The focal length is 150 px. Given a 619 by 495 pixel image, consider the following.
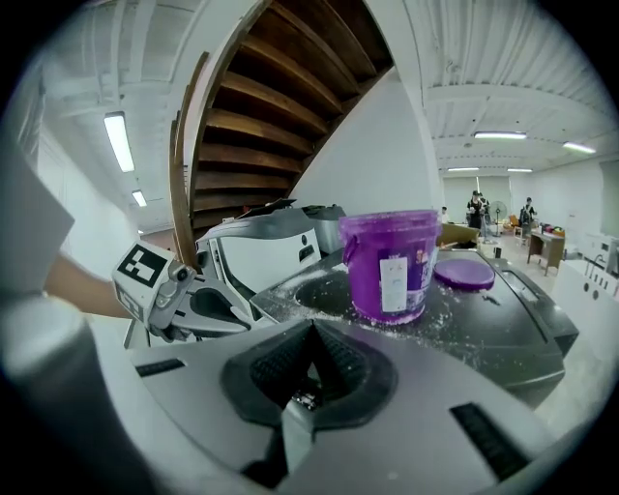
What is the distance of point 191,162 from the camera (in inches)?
32.51

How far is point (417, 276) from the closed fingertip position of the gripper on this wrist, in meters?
0.162

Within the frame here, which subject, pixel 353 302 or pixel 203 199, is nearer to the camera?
pixel 353 302

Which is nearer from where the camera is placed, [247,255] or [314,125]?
[247,255]

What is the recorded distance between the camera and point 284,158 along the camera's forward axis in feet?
4.849

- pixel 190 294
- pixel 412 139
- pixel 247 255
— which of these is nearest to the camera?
pixel 190 294

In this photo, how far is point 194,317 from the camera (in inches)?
5.83

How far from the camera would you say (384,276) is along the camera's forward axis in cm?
18.2

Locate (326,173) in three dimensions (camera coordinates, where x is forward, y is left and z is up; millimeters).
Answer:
(1572, -152, 864)

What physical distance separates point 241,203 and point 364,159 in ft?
4.742

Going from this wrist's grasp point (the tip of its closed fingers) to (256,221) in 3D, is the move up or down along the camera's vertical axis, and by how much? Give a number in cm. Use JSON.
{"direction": "up", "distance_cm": 16.4}

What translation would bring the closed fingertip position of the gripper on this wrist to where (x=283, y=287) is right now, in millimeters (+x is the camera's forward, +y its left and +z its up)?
(283, 74, -56)

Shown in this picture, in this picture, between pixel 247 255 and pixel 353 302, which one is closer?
pixel 353 302

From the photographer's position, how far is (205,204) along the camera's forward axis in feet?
4.128

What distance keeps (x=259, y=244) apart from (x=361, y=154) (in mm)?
1395

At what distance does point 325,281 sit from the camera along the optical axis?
1.277 ft

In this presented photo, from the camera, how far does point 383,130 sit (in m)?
1.109

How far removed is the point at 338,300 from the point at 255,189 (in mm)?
1714

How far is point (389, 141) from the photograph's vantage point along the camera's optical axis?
3.692ft

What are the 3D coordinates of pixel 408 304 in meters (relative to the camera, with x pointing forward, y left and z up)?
(0.184, -0.139, -0.082)

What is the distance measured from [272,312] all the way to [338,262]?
0.308m

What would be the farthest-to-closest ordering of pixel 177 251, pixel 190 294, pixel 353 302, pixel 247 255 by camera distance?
pixel 177 251 > pixel 247 255 > pixel 353 302 > pixel 190 294

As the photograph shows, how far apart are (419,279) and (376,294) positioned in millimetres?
64

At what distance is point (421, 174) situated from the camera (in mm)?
1084

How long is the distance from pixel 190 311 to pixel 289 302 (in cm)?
20.0

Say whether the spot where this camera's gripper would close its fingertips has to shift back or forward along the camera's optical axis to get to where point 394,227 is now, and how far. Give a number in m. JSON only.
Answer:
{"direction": "forward", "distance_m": 0.051}

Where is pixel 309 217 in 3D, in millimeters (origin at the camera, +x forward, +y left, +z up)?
(1218, 28, 264)
